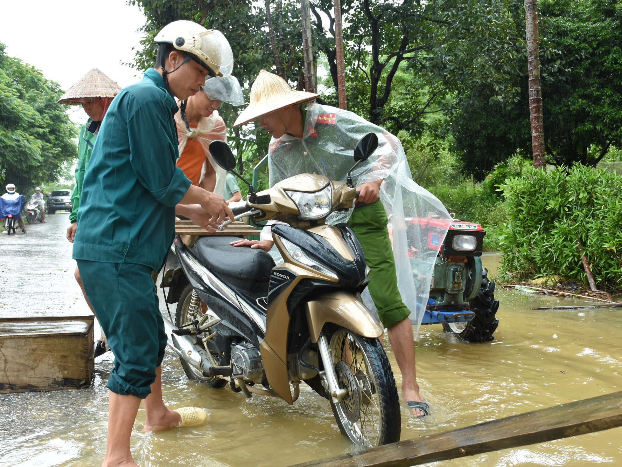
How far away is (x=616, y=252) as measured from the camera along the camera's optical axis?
605 centimetres

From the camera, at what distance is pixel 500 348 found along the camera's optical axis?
4505mm

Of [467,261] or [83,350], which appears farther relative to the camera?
[467,261]

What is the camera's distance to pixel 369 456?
1.97 metres

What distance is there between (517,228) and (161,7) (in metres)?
10.7

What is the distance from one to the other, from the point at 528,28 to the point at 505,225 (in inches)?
140

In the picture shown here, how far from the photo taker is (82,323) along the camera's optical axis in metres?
3.82

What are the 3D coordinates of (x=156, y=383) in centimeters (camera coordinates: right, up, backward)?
(-82, -79, -289)

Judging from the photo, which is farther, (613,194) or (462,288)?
(613,194)

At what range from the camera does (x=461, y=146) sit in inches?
730

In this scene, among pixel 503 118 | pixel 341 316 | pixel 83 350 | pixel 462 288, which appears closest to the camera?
pixel 341 316

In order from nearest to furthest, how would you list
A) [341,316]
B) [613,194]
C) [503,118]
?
[341,316] → [613,194] → [503,118]

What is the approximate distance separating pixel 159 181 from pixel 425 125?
16641 mm

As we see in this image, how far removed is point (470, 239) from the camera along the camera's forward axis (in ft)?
14.3

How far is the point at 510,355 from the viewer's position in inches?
168

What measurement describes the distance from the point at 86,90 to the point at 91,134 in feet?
1.00

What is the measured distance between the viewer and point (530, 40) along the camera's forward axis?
29.1 feet

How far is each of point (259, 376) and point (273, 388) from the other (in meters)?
0.15

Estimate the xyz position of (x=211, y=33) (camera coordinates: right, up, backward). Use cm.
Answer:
(-44, 89, -243)

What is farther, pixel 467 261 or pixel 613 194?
pixel 613 194

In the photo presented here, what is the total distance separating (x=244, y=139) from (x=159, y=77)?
8.73 metres

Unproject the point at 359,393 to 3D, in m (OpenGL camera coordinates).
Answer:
(0.22, -0.73, -2.50)

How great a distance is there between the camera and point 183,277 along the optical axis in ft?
13.1
